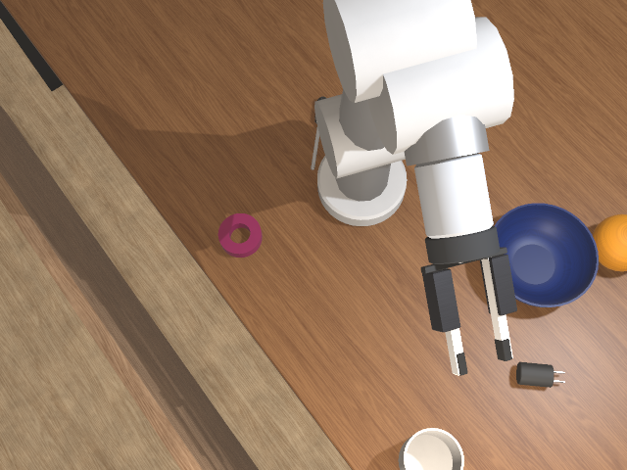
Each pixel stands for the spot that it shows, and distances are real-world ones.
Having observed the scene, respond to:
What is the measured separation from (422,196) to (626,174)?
23.01 inches

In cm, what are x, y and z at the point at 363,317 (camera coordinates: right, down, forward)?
(7.4, 12.1, 105.9)

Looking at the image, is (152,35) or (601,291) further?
(152,35)

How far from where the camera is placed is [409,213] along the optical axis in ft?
3.646

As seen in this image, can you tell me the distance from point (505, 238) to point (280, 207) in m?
0.342

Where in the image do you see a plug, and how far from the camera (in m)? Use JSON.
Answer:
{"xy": [536, 374], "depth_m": 0.997}

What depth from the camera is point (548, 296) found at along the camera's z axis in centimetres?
104.9

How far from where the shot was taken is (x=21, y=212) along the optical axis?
97.9 cm

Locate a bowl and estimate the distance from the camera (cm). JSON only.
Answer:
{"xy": [548, 254], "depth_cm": 108.0}

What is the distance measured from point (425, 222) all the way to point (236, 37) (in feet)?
2.189

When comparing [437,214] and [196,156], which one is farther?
[196,156]

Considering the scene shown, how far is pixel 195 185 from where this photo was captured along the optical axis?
113.6 centimetres

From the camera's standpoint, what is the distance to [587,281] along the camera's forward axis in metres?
1.026

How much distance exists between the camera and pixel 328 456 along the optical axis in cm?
173.2

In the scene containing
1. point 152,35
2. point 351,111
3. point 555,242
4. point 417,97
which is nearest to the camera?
point 417,97

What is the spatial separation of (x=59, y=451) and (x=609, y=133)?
141.8 centimetres

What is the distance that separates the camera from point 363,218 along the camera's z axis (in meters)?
1.076

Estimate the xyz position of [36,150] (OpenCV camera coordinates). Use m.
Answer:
(-0.775, -0.237, 2.026)

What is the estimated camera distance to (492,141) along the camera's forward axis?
1.149 m
